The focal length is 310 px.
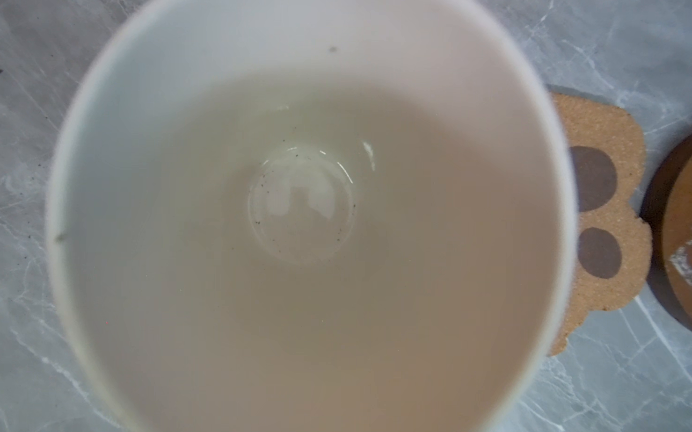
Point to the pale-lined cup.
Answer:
[300,228]

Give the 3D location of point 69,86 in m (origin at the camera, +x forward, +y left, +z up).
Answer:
(0.149, 0.149, 0.065)

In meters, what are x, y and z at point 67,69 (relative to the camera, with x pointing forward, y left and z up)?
(0.148, 0.150, 0.074)

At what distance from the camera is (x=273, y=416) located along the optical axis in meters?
0.063

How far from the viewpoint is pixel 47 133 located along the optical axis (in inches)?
5.85

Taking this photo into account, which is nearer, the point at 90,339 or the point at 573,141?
the point at 90,339

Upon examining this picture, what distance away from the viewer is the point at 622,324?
7.29 inches

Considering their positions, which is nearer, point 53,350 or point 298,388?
point 298,388

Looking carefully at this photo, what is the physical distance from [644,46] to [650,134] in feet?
0.135

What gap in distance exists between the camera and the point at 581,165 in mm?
172

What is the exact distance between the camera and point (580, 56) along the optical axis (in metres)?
0.177

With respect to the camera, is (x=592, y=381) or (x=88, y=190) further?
(x=592, y=381)

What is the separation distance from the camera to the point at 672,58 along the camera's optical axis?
0.595 feet

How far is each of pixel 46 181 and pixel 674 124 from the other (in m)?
0.327

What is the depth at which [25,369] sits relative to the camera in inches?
6.02

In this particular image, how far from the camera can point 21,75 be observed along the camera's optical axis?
0.146 meters
